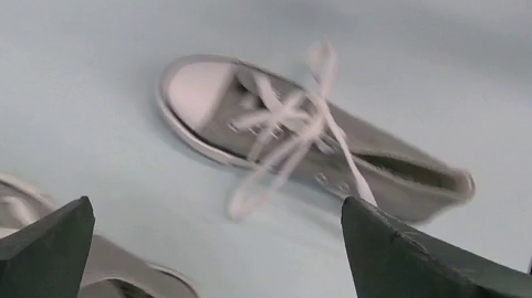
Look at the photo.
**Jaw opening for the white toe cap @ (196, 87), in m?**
0.050

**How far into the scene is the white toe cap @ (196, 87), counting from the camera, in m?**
0.363

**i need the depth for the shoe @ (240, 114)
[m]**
0.348

